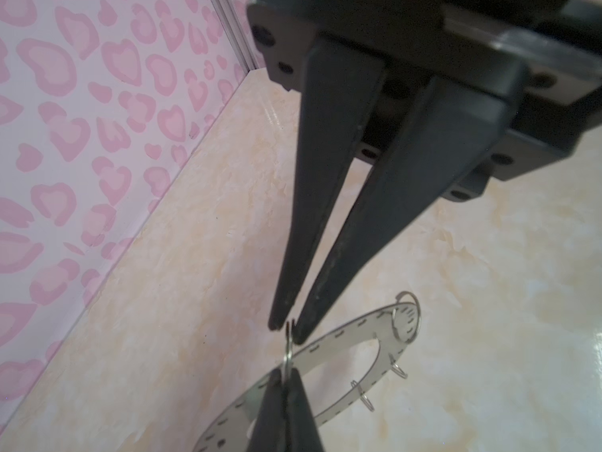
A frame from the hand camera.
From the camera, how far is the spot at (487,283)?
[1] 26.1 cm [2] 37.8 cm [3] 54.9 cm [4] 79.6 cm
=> 1
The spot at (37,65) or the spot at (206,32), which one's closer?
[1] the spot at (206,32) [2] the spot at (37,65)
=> 2
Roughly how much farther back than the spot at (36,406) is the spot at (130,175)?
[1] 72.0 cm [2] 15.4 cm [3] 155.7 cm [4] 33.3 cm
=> 2
